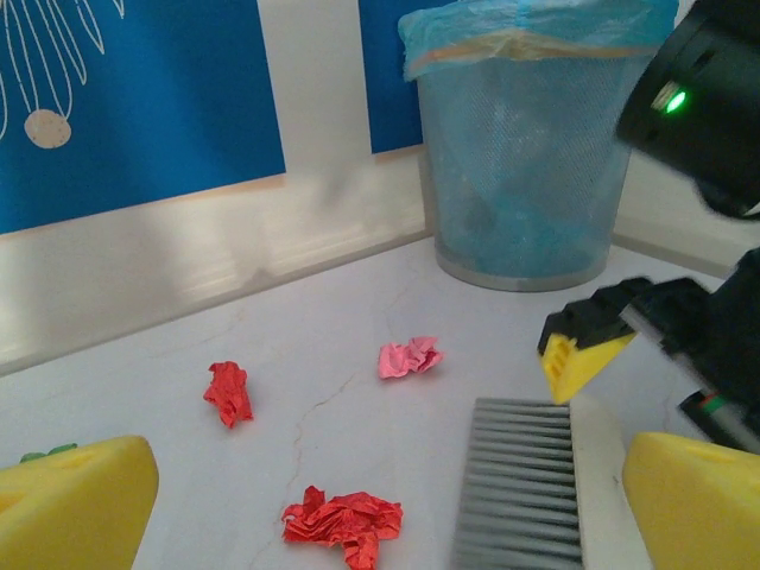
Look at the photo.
<question>Which direction, right or left, takes the gripper farther from the crumpled red scrap located at (344, 523)?</question>
<answer>right</answer>
<question>The spot occupied by the crumpled red scrap located at (344, 523) is where the bristles located at (517, 487) needs to end up; what move in the camera's left/right, up/down and forward/back directions gets it there? Give it in cm.</question>
<answer>left by 10.8 centimeters, down by 0.6 centimeters, back by 3.3 centimeters</answer>
